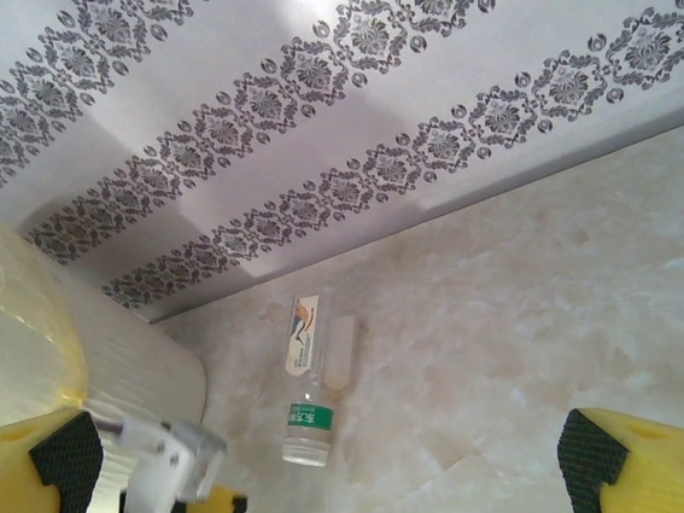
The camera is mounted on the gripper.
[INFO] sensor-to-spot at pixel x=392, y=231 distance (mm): 564
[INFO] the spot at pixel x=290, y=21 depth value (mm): 389
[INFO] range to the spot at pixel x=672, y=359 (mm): 314
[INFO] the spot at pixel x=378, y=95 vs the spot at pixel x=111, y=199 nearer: spot at pixel x=378, y=95
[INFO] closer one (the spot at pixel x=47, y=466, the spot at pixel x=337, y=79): spot at pixel x=47, y=466
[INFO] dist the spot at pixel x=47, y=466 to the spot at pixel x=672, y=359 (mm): 357
